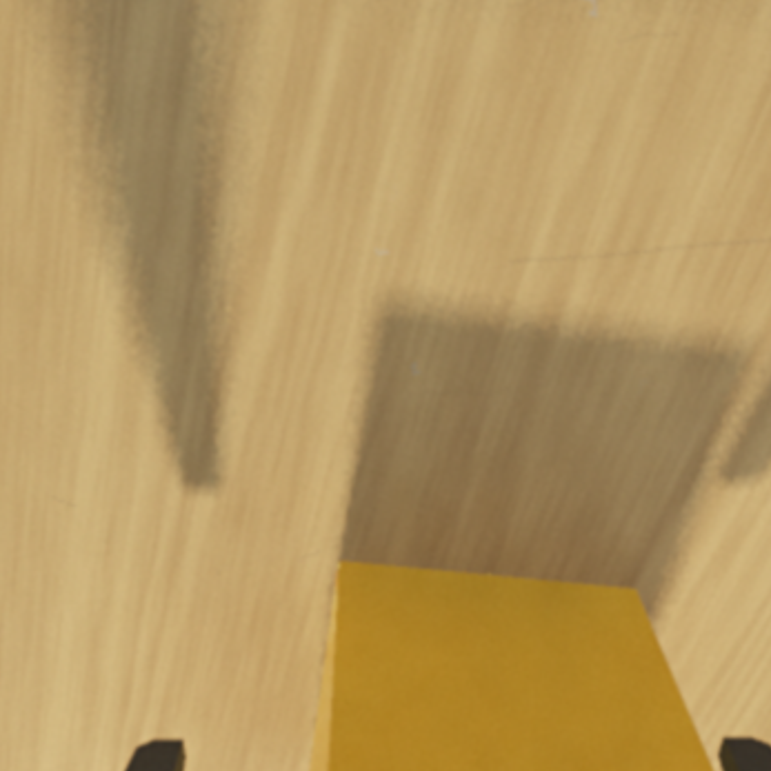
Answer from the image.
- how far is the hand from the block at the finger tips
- 1.0 cm
